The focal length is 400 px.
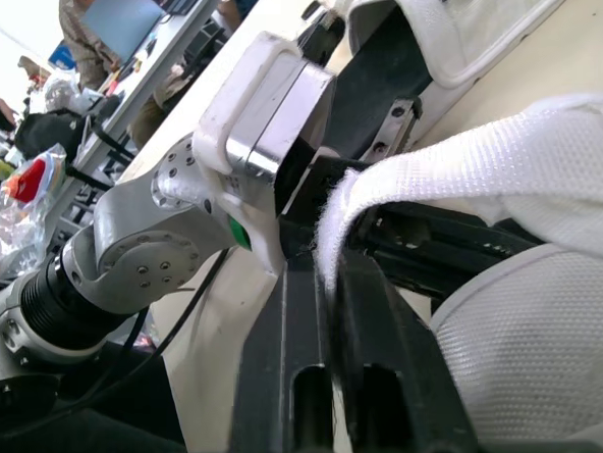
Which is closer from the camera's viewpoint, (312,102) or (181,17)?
(312,102)

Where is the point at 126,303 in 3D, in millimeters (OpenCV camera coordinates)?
(-94, 41, 213)

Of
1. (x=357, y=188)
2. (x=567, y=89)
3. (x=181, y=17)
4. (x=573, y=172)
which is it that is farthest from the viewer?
(x=181, y=17)

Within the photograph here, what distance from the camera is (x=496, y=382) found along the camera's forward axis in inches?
3.61

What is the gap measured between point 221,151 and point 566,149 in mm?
76

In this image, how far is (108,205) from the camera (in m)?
0.20

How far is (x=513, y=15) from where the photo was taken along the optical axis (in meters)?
0.19

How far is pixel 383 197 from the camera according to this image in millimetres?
94

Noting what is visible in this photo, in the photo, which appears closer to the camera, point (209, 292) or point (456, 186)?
point (456, 186)

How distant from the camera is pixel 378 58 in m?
0.24

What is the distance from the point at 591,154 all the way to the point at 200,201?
5.82 inches

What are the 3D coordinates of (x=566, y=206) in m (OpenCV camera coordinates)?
(0.052, -0.004, 0.078)

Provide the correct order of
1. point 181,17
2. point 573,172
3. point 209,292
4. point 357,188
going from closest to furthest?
point 573,172, point 357,188, point 209,292, point 181,17

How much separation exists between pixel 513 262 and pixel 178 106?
0.57 metres

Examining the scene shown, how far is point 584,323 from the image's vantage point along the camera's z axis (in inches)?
3.37

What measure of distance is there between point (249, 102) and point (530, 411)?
9.8 cm

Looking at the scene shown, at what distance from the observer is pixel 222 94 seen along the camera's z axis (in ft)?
0.34

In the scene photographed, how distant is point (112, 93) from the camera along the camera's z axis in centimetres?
128.7

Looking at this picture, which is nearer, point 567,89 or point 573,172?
point 573,172

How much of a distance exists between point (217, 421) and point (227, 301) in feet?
0.26

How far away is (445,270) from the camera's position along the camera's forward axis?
0.400ft

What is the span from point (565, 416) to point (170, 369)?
10.22 inches

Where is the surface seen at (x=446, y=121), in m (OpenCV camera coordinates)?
(0.079, -0.057, 0.220)
